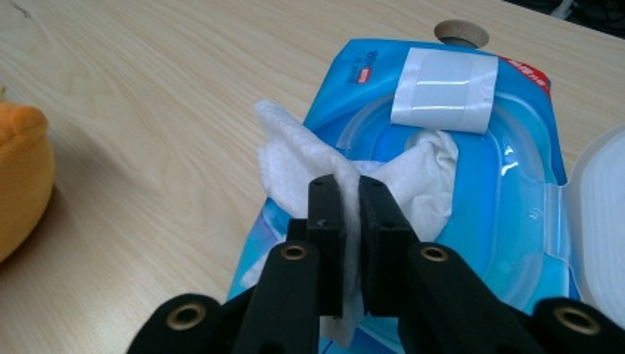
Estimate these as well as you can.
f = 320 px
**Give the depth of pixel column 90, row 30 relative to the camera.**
0.319 m

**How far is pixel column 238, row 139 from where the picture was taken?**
0.228 m

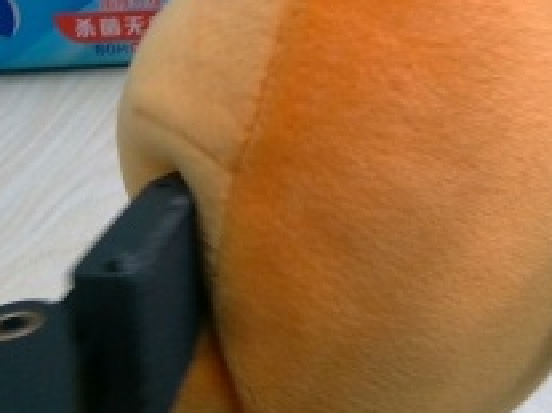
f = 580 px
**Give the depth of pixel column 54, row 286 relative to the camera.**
0.188 m

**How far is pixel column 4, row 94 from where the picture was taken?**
0.251 m

